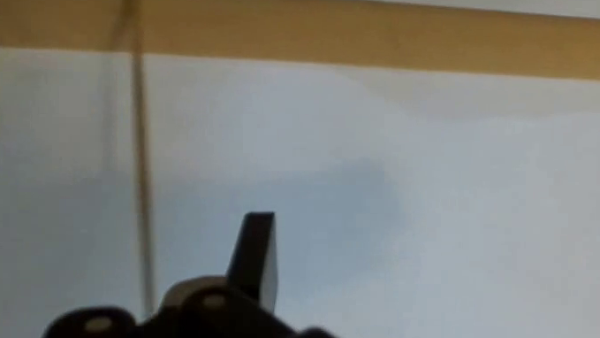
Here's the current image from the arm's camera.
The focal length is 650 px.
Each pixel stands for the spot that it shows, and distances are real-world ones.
Q1. Estimate the distance that separates the point at (513, 280) and the point at (498, 207).
A1. 2.7 cm

Q2. Who's closer to the camera, the point at (498, 207) or the point at (1, 180)?
A: the point at (1, 180)
B: the point at (498, 207)
A2. A

Q3. Find the real distance, not the image one, between the point at (32, 34) and the point at (300, 264).
A: 7.4 cm
B: 11.3 cm
C: 17.3 cm
A3. B

Q4. How far into the scene is the point at (513, 280), counting from the camera?
A: 23.5 cm
B: 14.4 cm
A4. A

